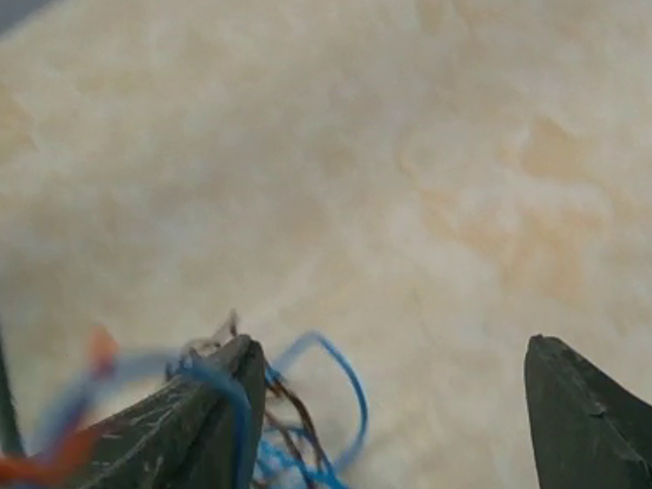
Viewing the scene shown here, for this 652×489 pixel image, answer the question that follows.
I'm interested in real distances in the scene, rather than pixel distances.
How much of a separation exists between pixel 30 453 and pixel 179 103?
0.182 metres

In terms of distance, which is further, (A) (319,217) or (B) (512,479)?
(A) (319,217)

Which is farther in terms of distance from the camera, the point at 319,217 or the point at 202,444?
the point at 319,217

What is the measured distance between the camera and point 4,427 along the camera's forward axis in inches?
12.83

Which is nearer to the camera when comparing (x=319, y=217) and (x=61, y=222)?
(x=319, y=217)

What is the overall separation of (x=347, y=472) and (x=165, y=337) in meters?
0.105

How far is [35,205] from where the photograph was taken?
1.310ft

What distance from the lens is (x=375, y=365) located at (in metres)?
0.271

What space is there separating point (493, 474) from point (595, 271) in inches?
3.11

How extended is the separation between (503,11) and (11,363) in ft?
0.891

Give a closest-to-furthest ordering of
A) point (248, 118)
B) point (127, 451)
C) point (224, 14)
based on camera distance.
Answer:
point (127, 451)
point (248, 118)
point (224, 14)

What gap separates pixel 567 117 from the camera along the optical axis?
29.4cm

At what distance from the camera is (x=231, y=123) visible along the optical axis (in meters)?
0.373

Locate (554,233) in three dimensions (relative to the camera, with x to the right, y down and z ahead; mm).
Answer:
(84, -4, 269)

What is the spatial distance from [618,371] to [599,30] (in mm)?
157

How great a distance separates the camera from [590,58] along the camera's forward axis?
1.003 feet

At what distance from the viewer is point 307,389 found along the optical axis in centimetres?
27.7

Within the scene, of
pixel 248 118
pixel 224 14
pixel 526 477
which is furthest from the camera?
pixel 224 14

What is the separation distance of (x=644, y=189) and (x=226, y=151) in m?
0.193

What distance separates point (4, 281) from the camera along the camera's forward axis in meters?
0.377

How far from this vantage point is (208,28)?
16.68 inches

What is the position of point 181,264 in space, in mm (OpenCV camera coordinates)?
(-61, 9, 336)

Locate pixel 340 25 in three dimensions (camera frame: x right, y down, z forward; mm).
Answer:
(9, -111, 381)
